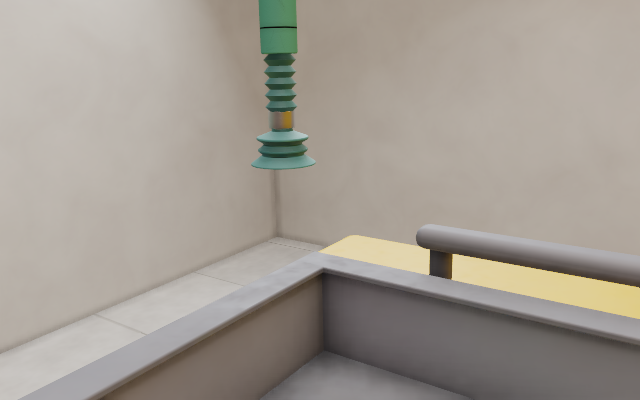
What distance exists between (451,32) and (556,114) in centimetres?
56.7

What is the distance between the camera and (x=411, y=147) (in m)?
2.626

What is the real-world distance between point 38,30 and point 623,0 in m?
2.107

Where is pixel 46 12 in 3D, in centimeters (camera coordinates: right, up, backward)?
(-97.4, 66.8, -197.3)

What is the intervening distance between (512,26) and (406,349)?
6.903 feet

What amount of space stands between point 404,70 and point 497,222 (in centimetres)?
81.1

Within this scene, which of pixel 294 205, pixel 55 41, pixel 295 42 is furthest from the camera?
pixel 294 205

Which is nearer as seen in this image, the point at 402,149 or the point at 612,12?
the point at 612,12

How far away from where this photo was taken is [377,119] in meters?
2.697

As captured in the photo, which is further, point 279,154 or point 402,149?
point 402,149

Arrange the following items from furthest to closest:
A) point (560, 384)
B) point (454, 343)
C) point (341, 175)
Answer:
1. point (341, 175)
2. point (454, 343)
3. point (560, 384)

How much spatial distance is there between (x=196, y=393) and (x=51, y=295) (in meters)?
1.992

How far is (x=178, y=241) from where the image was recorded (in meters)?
2.614

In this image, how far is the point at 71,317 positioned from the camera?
2.199 metres

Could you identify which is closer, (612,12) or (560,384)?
(560,384)

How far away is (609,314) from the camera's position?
0.383 meters

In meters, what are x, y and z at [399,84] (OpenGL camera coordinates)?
(0.372, 0.541, -2.592)

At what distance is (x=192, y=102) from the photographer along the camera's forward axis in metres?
2.583

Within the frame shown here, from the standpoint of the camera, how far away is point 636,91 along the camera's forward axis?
6.750 ft

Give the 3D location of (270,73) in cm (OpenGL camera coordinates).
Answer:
(-2.4, 6.1, -26.5)

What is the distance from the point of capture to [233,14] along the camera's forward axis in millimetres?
2733

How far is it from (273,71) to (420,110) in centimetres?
237.4

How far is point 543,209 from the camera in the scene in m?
2.341
